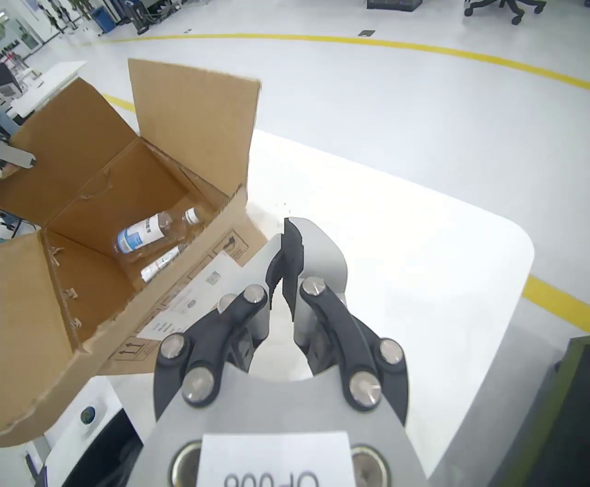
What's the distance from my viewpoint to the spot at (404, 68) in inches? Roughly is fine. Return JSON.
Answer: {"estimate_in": 59}
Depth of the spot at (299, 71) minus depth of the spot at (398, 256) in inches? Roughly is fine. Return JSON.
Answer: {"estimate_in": 58}
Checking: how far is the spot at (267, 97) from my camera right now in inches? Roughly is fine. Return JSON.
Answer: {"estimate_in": 69}
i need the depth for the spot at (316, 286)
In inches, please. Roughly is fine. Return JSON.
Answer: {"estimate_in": 3}
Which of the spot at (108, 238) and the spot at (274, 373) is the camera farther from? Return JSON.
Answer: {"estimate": "spot at (108, 238)"}
